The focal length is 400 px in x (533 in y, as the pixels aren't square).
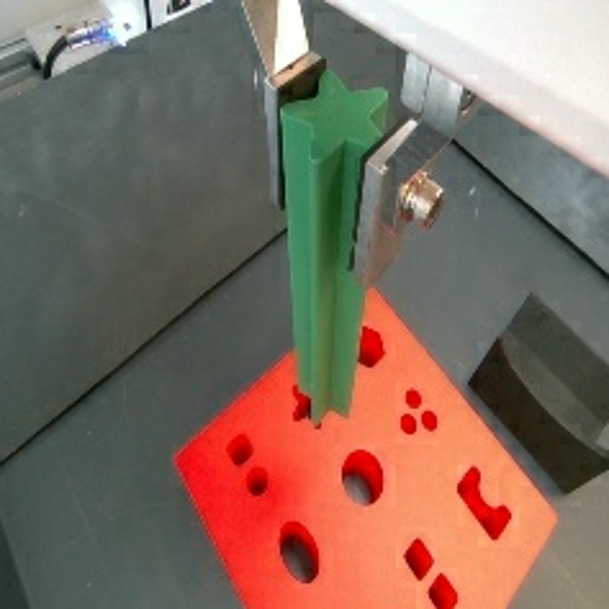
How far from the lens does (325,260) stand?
14.6 cm

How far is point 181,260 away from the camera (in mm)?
441

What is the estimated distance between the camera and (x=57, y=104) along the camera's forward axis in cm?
36.5

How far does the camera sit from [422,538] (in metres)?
0.32

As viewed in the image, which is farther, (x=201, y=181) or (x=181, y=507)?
(x=201, y=181)

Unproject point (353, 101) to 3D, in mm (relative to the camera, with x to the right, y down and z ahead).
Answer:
(16, -50, 133)

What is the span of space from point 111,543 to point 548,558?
394mm

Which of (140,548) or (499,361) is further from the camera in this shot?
(499,361)

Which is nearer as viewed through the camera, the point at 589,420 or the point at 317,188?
the point at 317,188

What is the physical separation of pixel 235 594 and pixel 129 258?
261mm

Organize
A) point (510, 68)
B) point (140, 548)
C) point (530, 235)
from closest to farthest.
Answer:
point (510, 68) → point (140, 548) → point (530, 235)

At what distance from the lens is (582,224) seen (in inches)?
20.37

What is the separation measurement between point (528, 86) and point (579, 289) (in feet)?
1.74

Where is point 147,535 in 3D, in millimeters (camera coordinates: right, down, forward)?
(-139, 154, 356)

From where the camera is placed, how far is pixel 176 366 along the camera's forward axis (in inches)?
16.85

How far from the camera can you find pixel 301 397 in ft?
1.24

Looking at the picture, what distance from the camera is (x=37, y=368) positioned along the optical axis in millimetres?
375

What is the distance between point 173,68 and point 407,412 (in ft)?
1.14

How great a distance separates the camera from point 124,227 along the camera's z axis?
1.330 feet

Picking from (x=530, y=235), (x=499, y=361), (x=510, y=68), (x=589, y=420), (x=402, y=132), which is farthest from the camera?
(x=530, y=235)

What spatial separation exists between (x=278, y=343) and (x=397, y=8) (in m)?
0.38

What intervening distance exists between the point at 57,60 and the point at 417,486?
0.58 m

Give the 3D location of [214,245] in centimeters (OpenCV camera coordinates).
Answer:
(-10.3, -5.1, 46.0)
